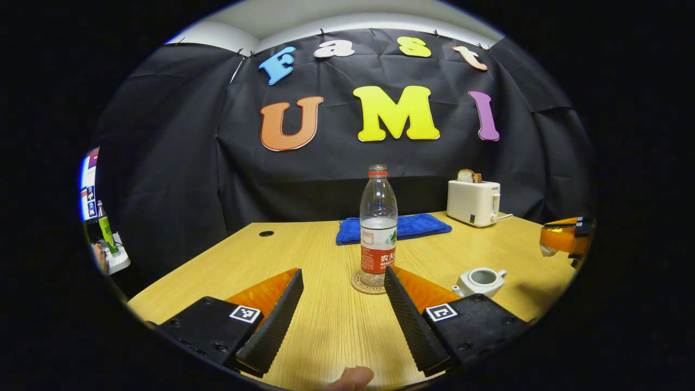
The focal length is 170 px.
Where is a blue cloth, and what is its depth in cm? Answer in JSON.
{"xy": [418, 226], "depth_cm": 47.2}
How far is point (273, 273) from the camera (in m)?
0.29
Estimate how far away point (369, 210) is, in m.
0.24
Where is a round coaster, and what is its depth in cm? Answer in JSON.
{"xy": [367, 289], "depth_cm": 23.6}
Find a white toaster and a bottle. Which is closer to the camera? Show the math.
White toaster: at (474, 197), depth ≈ 44.7 cm
Bottle: at (377, 205), depth ≈ 24.0 cm
Compare the depths: 24.0 < 44.7
Closer to the camera: bottle
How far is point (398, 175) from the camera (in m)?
0.62
